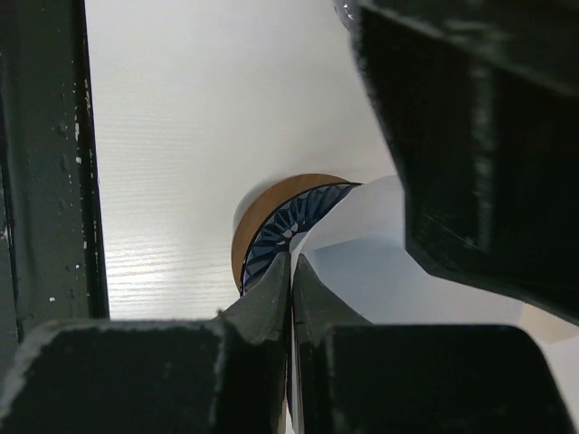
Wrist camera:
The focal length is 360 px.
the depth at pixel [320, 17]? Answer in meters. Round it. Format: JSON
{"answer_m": 0.33}
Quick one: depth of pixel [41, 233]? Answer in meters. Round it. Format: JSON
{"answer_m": 0.31}
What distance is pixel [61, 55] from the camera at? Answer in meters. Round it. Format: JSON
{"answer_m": 0.29}
